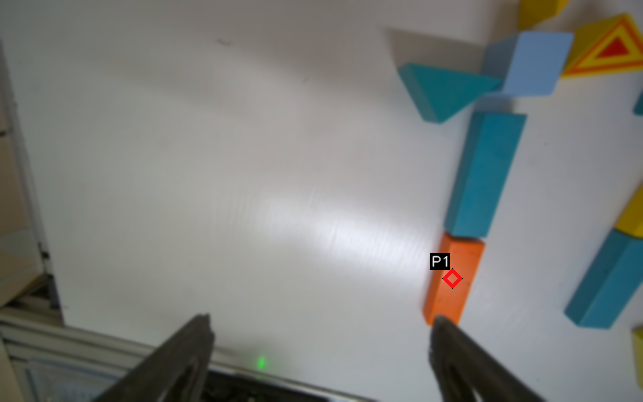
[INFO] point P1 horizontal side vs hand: Right.
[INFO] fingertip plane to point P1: 8.6 centimeters.
